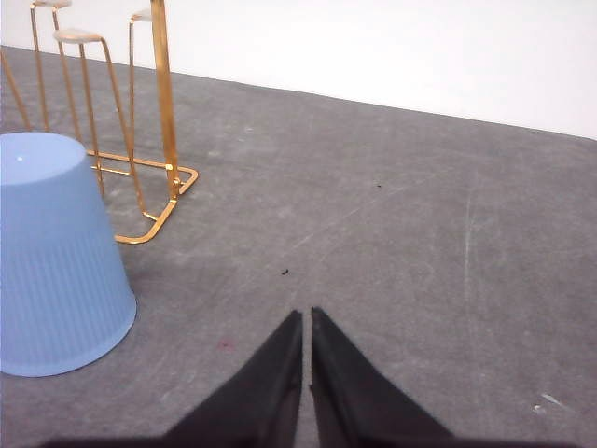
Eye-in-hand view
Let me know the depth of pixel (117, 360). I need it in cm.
24 centimeters
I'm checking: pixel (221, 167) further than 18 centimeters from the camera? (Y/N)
Y
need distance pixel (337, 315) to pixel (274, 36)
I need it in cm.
52 centimeters
